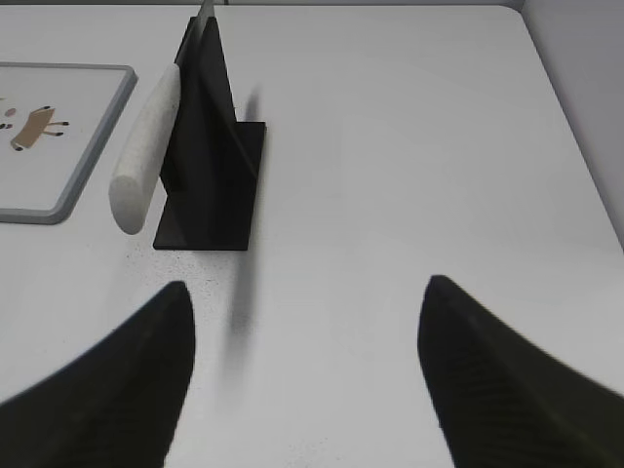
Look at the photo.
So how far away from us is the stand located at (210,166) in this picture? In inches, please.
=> Somewhere near 15.1 in.
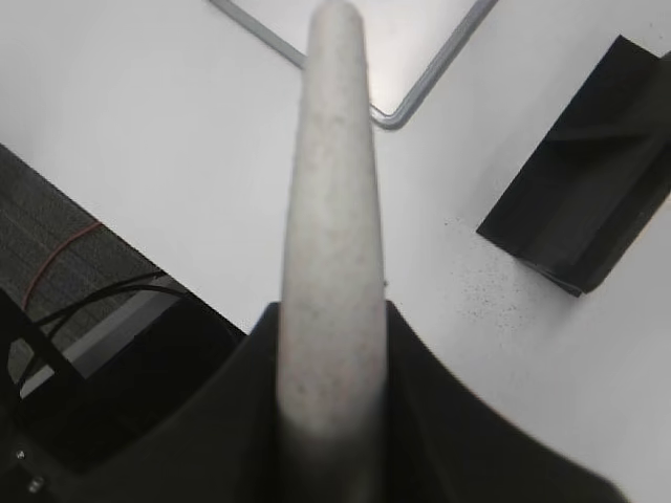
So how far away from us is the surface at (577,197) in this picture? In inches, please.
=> Somewhere near 11.5 in.
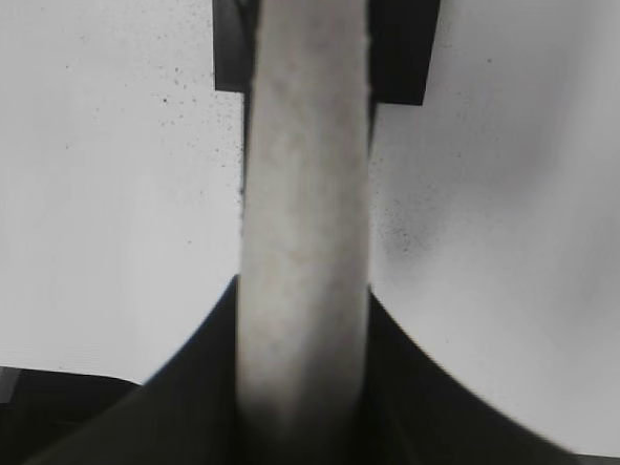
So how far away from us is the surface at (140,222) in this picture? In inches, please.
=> Somewhere near 9.0 in.
